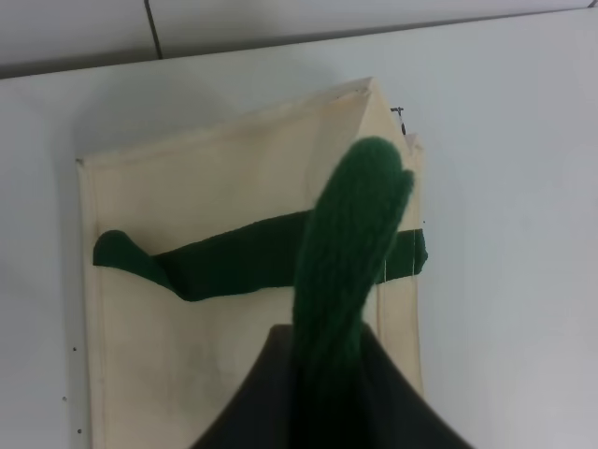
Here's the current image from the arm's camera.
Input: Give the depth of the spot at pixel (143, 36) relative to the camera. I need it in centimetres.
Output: 50.6
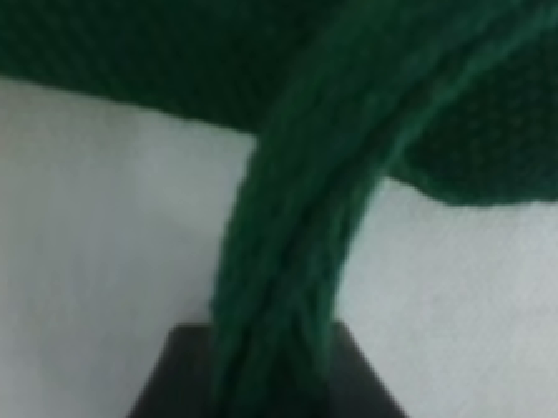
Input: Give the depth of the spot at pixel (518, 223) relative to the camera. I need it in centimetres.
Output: 13.6
